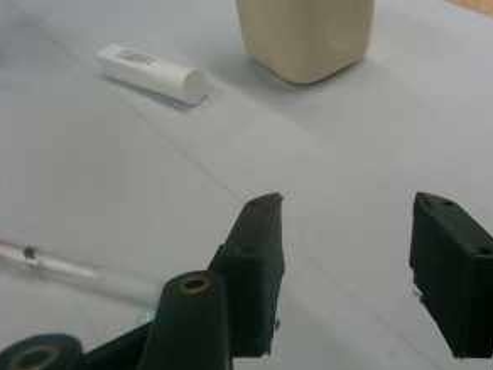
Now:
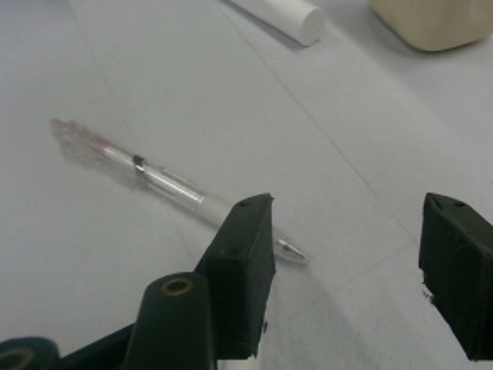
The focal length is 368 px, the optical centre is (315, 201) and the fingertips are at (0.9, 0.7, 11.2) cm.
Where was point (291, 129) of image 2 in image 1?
[186, 185]
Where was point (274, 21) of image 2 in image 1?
[159, 89]
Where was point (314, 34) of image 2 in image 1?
[199, 92]
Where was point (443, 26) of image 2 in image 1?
[311, 57]
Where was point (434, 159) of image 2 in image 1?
[325, 180]
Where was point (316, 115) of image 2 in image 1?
[209, 166]
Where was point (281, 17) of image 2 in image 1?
[163, 84]
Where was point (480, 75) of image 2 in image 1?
[360, 93]
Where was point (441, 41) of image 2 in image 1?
[316, 71]
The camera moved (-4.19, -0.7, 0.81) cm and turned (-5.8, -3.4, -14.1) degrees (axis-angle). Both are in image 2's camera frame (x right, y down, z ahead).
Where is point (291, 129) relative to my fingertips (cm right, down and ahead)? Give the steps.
Same point in image 1: (186, 185)
Lens distortion: small
With the camera's turn undone = (186, 185) rotated by (5.8, 3.4, 14.1) degrees = (221, 120)
Parallax in x = 221 - 291 = -70 px
Pixels from centre = 221 - 315 = -94 px
Depth = (focal length * move right - pixels from centre * move ahead) / parallax = (368 * (-4.19) - (-94) * 0.81) / (-70) = (-1541.92 - (-76.14)) / (-70) = -1465.78 / (-70) = 20.9 cm
Right of the camera = (x - centre x) * depth / focal length = (291 - 315) * 20.9 / 368 = -1.4 cm
Down from the camera = (y - centre y) * depth / focal length = (129 - 201) * 20.9 / 368 = -4.1 cm
From the fingertips = (right, down, depth) - fingertips = (-1.4, -4.1, 20.9) - (0.9, 0.7, 11.2) = (-2.3, -4.8, 9.7) cm
Between the fingers? no
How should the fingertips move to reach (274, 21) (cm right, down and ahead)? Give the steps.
Same point in image 1: (159, 89)
Lens distortion: small
With the camera's turn undone = (159, 89) rotated by (5.8, 3.4, 14.1) degrees = (215, 17)
Parallax in x = 215 - 274 = -59 px
Pixels from centre = 215 - 315 = -100 px
Depth = (focal length * move right - pixels from centre * move ahead) / parallax = (368 * (-4.19) - (-100) * 0.81) / (-59) = (-1541.92 - (-81)) / (-59) = -1460.92 / (-59) = 24.8 cm
Right of the camera = (x - centre x) * depth / focal length = (274 - 315) * 24.8 / 368 = -2.8 cm
Down from the camera = (y - centre y) * depth / focal length = (21 - 201) * 24.8 / 368 = -12.1 cm
From the fingertips = (right, down, depth) - fingertips = (-2.8, -12.1, 24.8) - (0.9, 0.7, 11.2) = (-3.7, -12.8, 13.6) cm
Between the fingers? no
